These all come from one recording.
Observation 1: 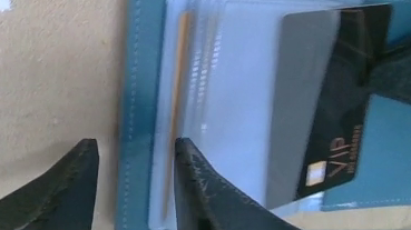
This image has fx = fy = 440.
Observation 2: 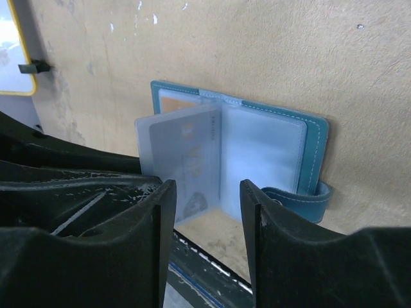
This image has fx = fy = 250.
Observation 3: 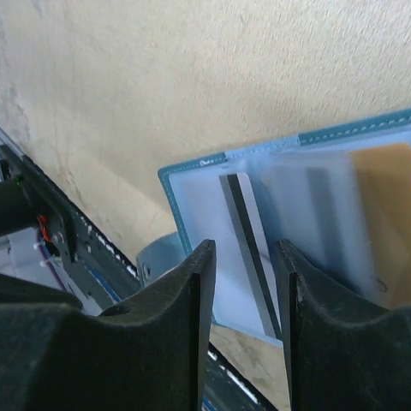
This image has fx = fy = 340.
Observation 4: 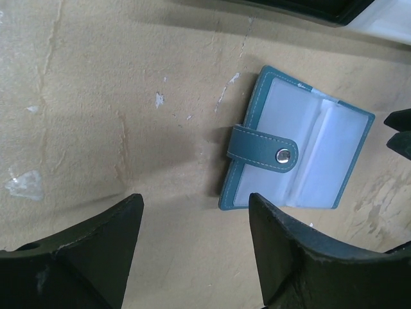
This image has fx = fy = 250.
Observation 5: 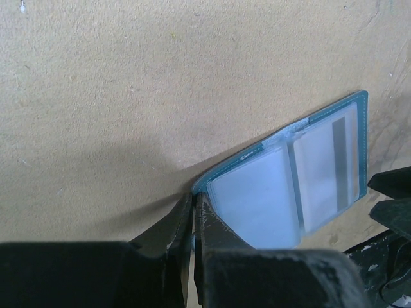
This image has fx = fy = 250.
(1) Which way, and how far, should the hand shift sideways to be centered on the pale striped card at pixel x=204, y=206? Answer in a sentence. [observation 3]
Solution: Laterally, the pale striped card at pixel x=204, y=206 lies away from the gripper tips by 2.1 centimeters to the left.
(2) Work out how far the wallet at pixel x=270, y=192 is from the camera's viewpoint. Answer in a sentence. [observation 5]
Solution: The estimated depth of the wallet at pixel x=270, y=192 from the camera is 17.7 centimeters.
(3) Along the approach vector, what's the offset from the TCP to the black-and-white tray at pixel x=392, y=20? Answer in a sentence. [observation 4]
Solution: The forward distance from the fingertips along the tool axis to the black-and-white tray at pixel x=392, y=20 is 9.4 centimeters.
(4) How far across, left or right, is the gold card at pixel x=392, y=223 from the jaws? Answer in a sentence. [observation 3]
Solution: Seen from the wrist camera, the gold card at pixel x=392, y=223 is offset from the fingertips by 4.9 centimeters to the right.
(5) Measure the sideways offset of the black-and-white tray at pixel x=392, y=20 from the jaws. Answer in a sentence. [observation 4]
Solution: The TCP must translate sideways to align with the black-and-white tray at pixel x=392, y=20, by 13.0 centimeters to the right.
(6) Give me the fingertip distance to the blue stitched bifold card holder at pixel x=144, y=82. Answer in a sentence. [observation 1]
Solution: The blue stitched bifold card holder at pixel x=144, y=82 is located 2.4 centimeters from the end effector's fingertips.
